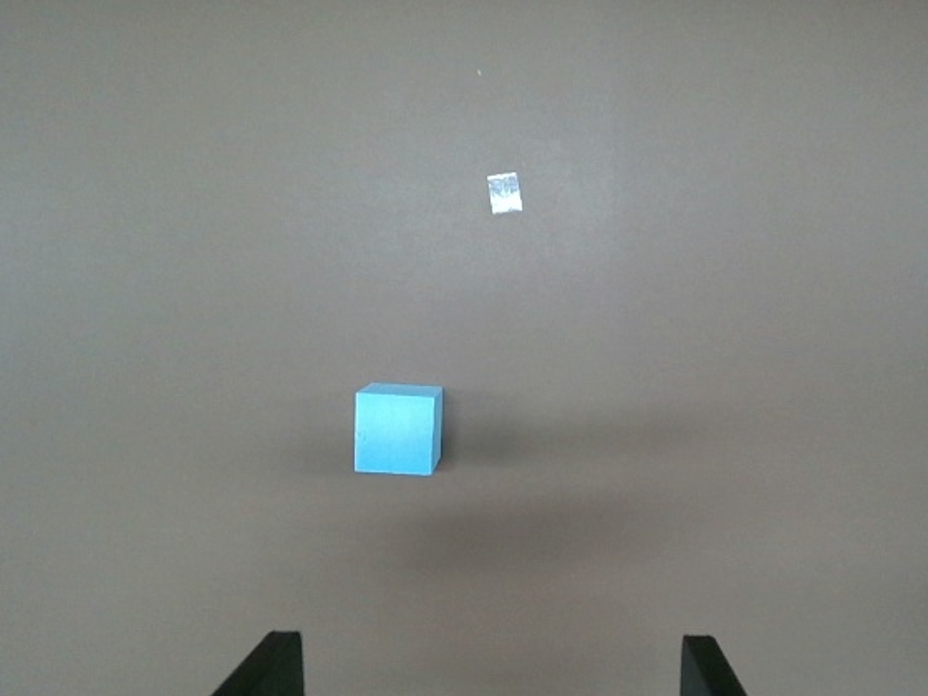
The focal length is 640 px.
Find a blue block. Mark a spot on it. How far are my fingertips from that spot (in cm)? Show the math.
Where the fingertips would meet: at (495, 647), depth ≈ 16.4 cm
Blue block: at (395, 415), depth ≈ 47.8 cm
Forward = object depth − fingertip depth = 47.8 − 16.4 = 31.4 cm
Right of the fingertips ≈ -9.4 cm
Down from the fingertips ≈ -5.5 cm
Total distance = √(forward² + right² + down²) = √(31.4² + (-9.4)² + (-5.5)²) = 33.2 cm
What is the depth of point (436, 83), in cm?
49.1
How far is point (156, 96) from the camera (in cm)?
48.6
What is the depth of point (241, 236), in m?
0.507
